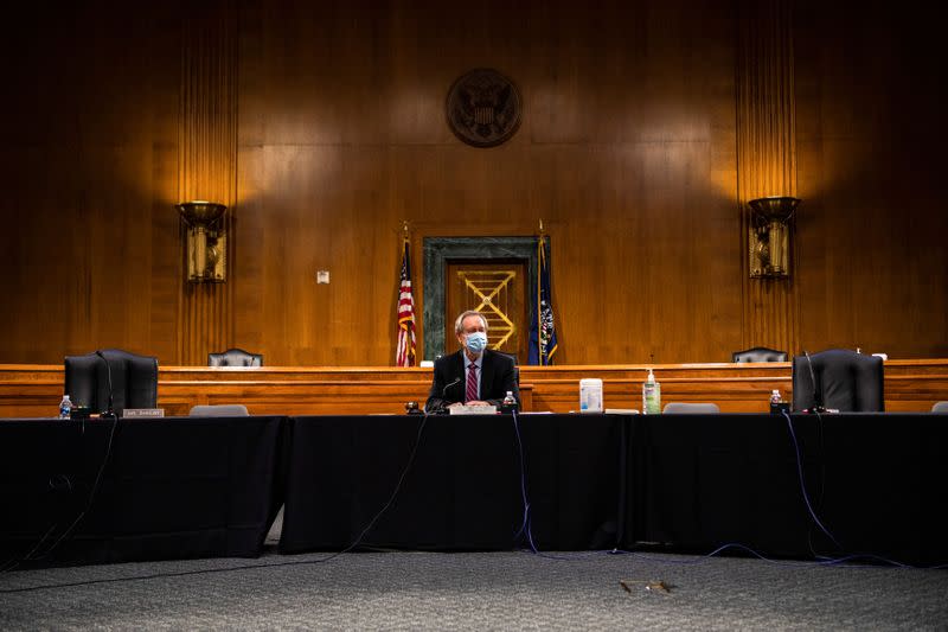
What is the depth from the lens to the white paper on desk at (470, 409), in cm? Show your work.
Opposite edges: (448, 409), (497, 409)
Physical span across the line of sight ≈ 24.6 cm
Span in pixels = 497 - 448 = 49 px
Focal length ≈ 870 px
Depth = focal length × physical span / span in pixels = 870 × 24.6 / 49 = 436.8 cm
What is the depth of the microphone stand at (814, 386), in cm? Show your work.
Opposite edges: (810, 353), (817, 413)
Physical span across the line of sight ≈ 29.3 cm
Span in pixels = √((817 - 810)² + (413 - 353)²) = 60 px
Depth = focal length × physical span / span in pixels = 870 × 29.3 / 60 = 424.9 cm
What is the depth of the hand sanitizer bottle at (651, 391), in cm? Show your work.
Opposite edges: (651, 368), (651, 414)
Physical span across the line of sight ≈ 23.6 cm
Span in pixels = 414 - 368 = 46 px
Depth = focal length × physical span / span in pixels = 870 × 23.6 / 46 = 446.3 cm
